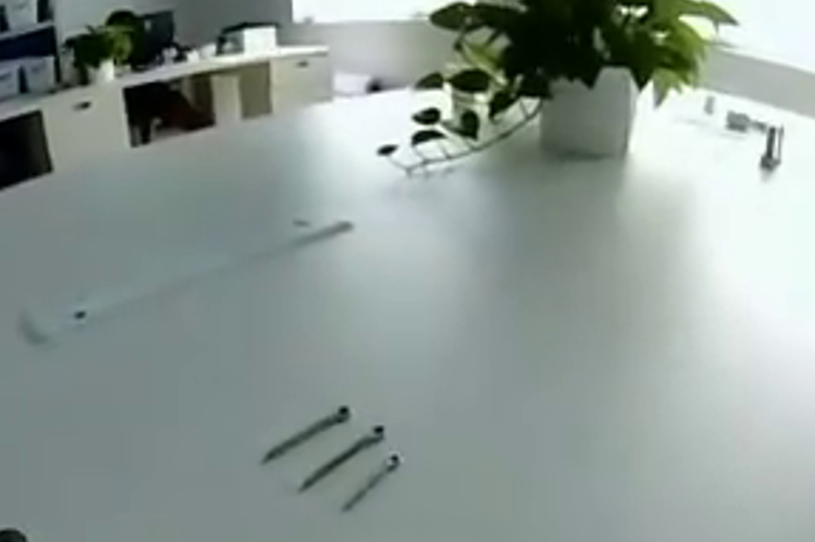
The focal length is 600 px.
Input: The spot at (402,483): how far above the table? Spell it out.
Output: Zero centimetres.
